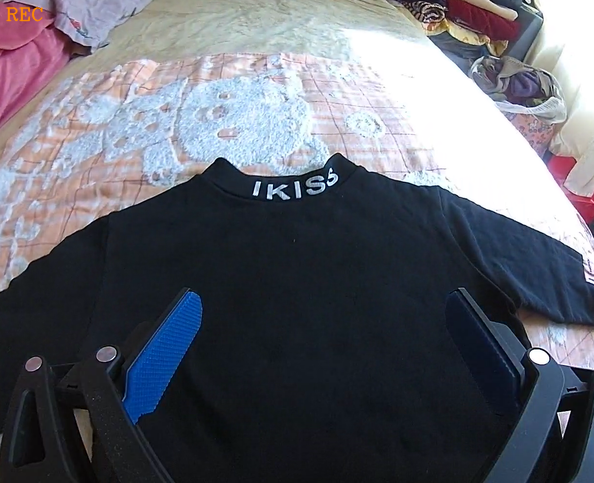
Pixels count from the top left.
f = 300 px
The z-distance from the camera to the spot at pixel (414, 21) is 1075 millimetres.
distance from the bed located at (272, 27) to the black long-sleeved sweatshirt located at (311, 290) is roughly 648 millimetres
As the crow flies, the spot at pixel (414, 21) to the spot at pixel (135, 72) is 1336 millimetres.
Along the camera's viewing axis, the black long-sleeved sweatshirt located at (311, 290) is 244 millimetres out.
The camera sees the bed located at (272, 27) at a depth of 584 millimetres.
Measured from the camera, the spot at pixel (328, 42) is 574 millimetres away.
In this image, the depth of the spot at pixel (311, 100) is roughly 413 millimetres.
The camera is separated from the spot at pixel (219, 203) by 271 millimetres.
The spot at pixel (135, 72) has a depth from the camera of 389 millimetres.
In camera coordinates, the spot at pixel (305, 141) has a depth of 361 millimetres.
